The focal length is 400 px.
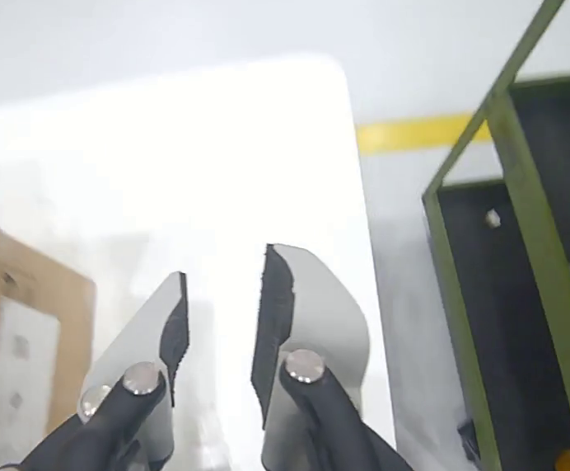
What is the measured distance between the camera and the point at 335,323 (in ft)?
0.330

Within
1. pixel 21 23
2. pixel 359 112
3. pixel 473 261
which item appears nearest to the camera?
pixel 473 261

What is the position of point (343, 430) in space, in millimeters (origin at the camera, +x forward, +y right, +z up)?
(74, 11, -38)

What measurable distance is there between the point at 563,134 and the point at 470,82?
656 millimetres

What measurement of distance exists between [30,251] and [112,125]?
0.224m

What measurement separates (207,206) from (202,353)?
0.157 meters

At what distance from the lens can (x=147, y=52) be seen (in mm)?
1307

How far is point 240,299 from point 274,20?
1202 millimetres

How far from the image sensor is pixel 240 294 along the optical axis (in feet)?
1.293

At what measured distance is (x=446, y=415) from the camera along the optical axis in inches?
36.11

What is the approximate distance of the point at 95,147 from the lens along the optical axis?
1.520 feet

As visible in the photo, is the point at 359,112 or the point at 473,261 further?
the point at 359,112

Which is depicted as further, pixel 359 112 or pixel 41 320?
pixel 359 112

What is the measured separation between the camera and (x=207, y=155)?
452 millimetres

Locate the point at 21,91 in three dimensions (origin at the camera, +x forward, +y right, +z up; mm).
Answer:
(1273, -902, 495)

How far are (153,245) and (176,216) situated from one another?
41mm

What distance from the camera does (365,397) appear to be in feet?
1.159

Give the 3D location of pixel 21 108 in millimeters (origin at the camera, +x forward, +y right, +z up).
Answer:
(491, -349, 169)

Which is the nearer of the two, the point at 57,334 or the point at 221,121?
the point at 57,334

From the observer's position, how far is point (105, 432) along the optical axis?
0.068m

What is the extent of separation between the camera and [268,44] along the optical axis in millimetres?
1299

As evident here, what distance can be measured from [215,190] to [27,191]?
9.22 inches

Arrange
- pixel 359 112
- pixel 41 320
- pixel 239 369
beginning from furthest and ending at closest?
pixel 359 112
pixel 239 369
pixel 41 320
